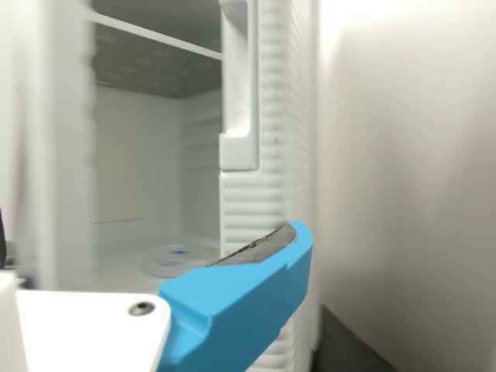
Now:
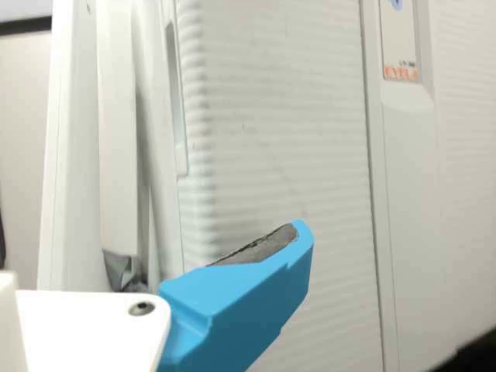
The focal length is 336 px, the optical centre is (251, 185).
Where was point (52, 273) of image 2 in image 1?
out of view
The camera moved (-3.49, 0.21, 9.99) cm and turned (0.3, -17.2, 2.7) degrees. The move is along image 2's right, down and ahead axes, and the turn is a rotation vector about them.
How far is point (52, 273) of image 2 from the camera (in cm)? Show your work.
Match in image 1: out of view, so can't triangulate
Estimated depth ~ 19.7 cm
